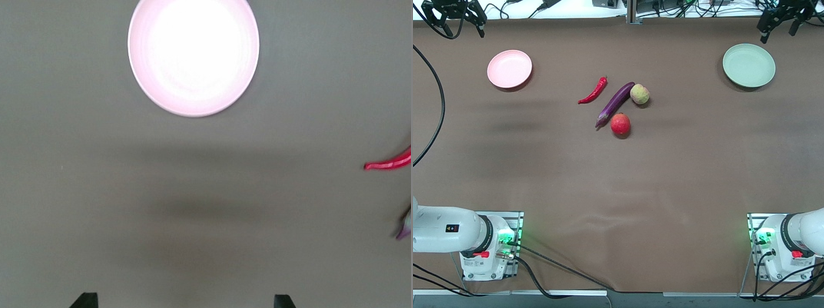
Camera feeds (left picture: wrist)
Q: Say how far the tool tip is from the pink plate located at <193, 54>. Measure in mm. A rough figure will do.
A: about 399 mm
